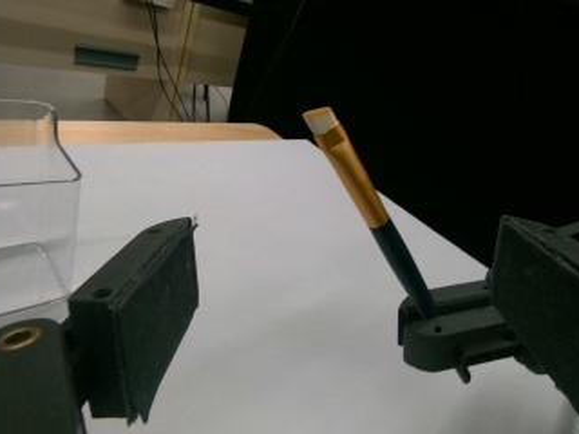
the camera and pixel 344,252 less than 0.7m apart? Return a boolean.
true
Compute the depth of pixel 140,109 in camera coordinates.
roughly 179.8cm
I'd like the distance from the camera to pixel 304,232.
roughly 39.6cm
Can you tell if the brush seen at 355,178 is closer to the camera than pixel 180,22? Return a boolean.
true
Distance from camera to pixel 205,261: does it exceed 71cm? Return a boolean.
false
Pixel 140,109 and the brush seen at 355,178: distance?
roughly 188.5cm
